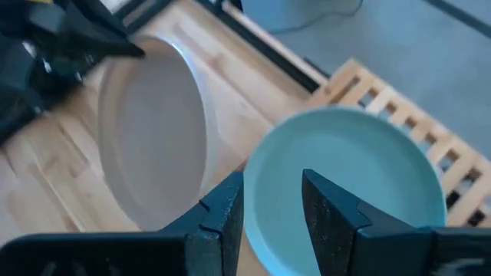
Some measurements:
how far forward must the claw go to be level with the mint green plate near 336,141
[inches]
6.0 in

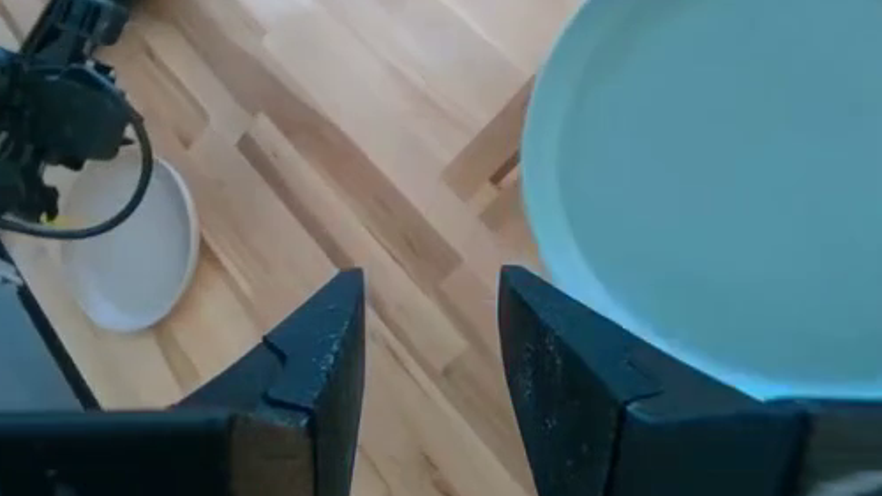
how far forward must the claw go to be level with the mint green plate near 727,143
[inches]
4.7 in

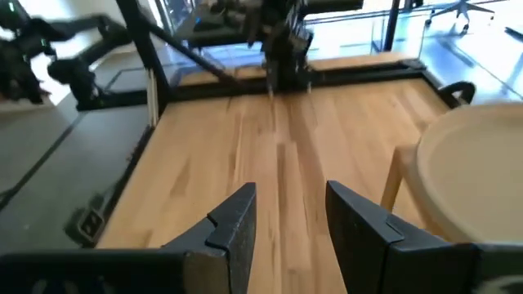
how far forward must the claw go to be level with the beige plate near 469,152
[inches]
5.8 in

